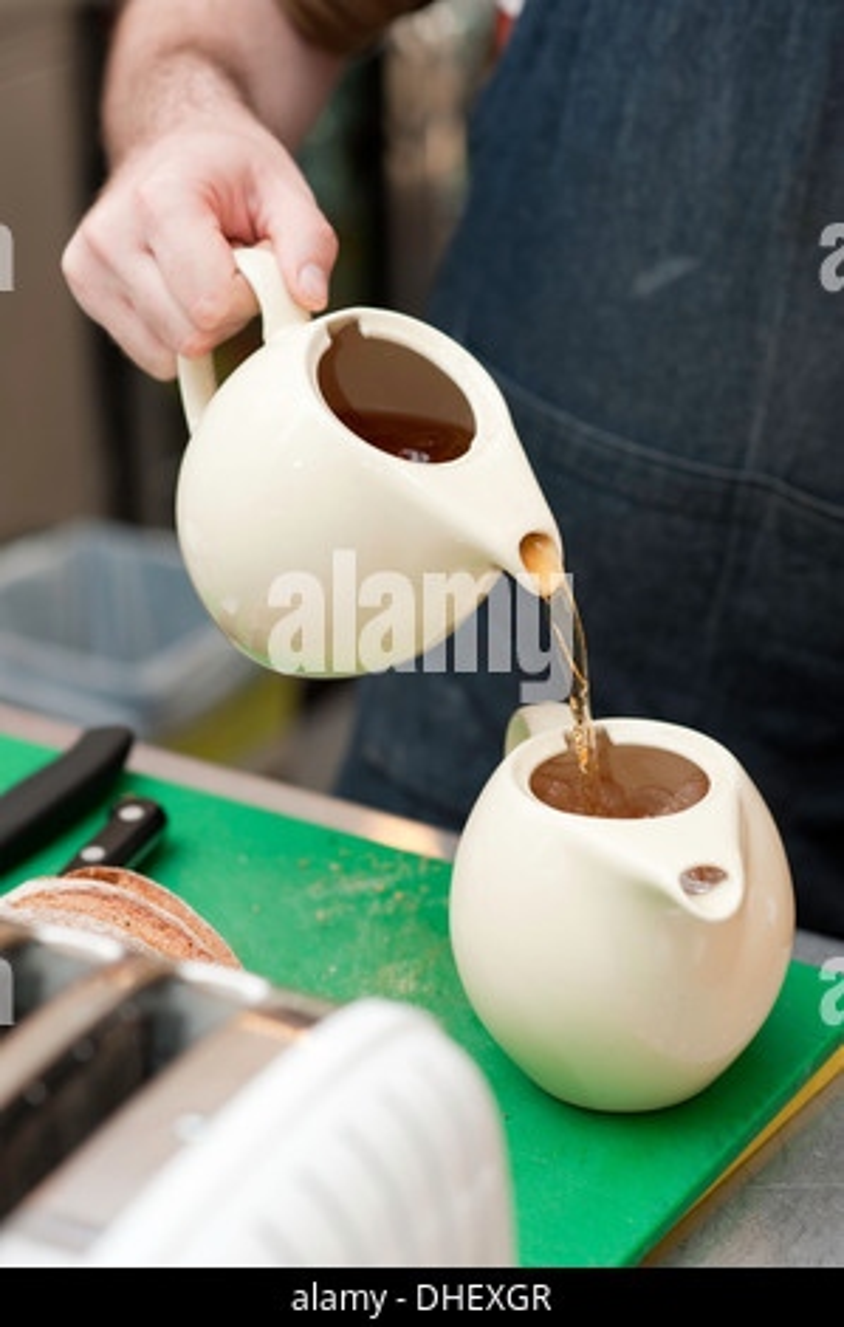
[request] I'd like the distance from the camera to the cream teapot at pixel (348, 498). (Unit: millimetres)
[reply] ~1014mm
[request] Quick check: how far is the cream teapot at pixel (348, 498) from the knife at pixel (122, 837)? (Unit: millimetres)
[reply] ~260mm
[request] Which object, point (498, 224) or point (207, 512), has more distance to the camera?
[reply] point (498, 224)
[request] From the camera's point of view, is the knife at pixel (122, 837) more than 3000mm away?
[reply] no
